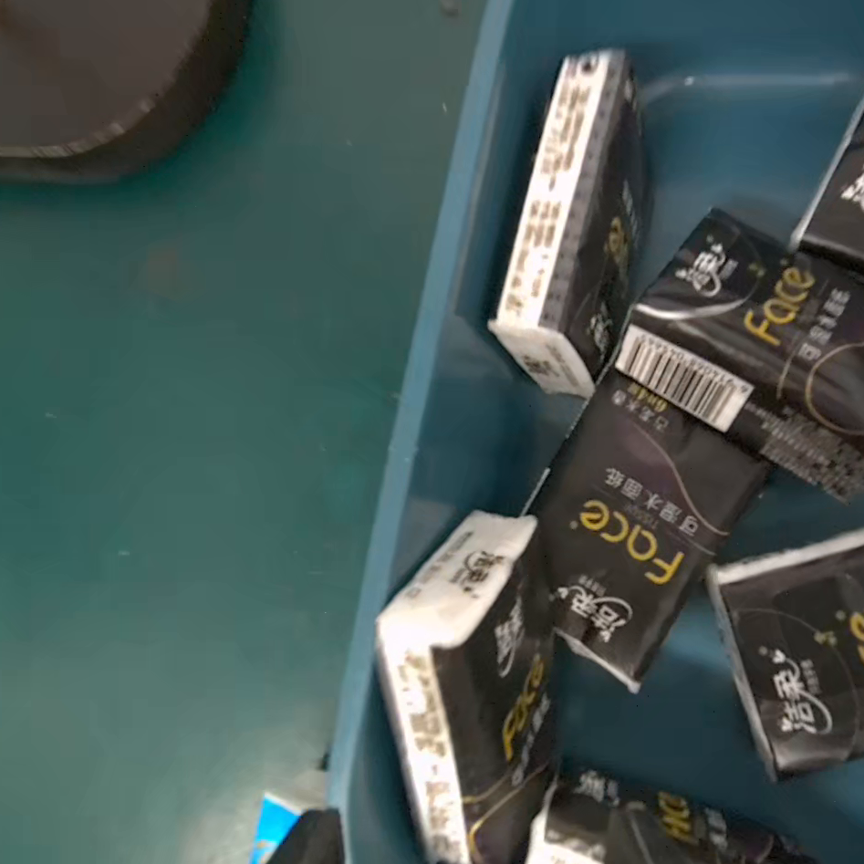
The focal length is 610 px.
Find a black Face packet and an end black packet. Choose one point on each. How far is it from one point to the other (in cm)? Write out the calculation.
Black Face packet: at (467, 643), depth: about 11.8 cm
End black packet: at (650, 487), depth: about 14.9 cm
Gap across the image: about 5.4 cm
Depth gap = 14.9 - 11.8 = 3.1 cm
Straight-line distance = sqrt(gap across the image^2 + depth gap^2) = sqrt(5.4^2 + 3.1^2) = 6.2 cm
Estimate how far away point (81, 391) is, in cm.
23.9
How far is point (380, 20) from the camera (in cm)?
22.3
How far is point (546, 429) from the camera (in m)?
0.175
